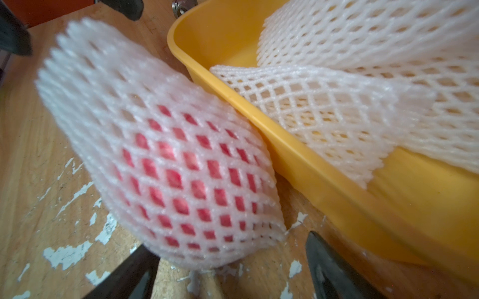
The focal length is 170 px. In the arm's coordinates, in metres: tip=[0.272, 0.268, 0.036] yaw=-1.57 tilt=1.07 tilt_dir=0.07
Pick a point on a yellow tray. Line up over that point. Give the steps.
Yellow tray: at (421, 214)
Spot straight below the gripper: (235, 241)
Offset right in the image ~ 0.116 m
Offset up in the image ~ 0.015 m
Image right, in the arm's axes = (cos(yaw), sin(yaw)) = (cos(-1.57), sin(-1.57)) = (0.001, -1.000)
Image up, in the arm's axes = (-sin(yaw), cos(yaw)) = (1.000, 0.001)
Move = offset right * image right + offset up * image up = 0.116 * (0.001, -1.000) + 0.015 * (1.000, 0.001) = (0.015, -0.116) m
Goal = tip + move = (0.272, 0.268) + (0.015, -0.116) = (0.287, 0.152) m
Length of the move = sqrt(0.015**2 + (-0.116)**2) = 0.117 m
Lined up to begin with (within 0.02 m)? 0.117 >= 0.02, so no
